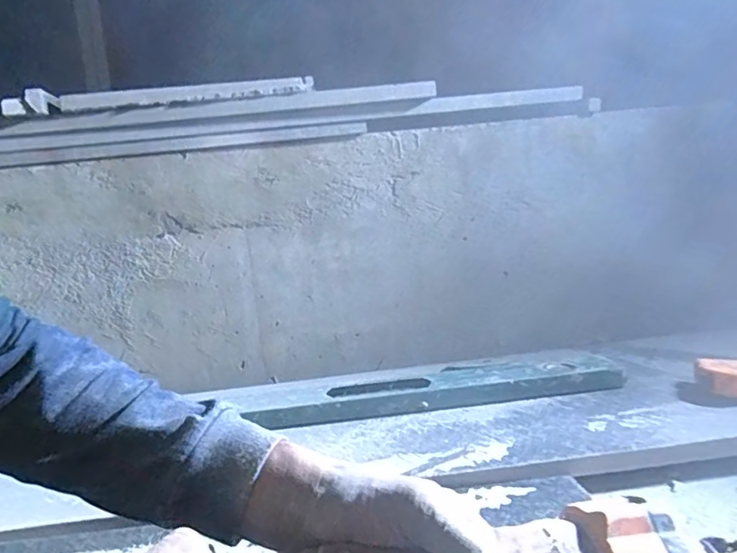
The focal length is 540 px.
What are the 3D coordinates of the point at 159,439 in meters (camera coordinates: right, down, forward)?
(-0.115, 0.090, 0.292)

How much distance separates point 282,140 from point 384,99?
14.9cm

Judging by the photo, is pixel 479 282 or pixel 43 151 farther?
pixel 479 282

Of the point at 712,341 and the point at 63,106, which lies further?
the point at 712,341

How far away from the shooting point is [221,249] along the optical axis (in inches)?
29.27

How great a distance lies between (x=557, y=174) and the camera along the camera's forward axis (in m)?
0.84

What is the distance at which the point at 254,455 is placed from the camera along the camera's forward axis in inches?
11.31

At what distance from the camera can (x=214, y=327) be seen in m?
0.75

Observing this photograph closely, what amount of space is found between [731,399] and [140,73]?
75.1cm

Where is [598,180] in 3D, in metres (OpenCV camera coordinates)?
(0.349, -0.146, 0.854)

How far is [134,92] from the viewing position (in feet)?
2.17

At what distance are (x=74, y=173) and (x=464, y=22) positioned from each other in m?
0.54

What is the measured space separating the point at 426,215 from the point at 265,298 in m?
0.26

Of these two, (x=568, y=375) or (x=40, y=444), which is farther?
(x=568, y=375)

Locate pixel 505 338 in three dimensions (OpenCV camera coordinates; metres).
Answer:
(0.197, 0.089, 0.801)

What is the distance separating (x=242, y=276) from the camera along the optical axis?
0.75m

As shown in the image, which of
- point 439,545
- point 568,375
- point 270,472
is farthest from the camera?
point 568,375

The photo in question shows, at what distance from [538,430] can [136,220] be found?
0.56 m

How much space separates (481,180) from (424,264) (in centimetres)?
14.7

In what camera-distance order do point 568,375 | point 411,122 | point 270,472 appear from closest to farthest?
1. point 270,472
2. point 568,375
3. point 411,122

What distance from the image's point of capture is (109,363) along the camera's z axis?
1.094 feet

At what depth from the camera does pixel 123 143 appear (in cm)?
69.3

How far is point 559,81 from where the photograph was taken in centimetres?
78.9
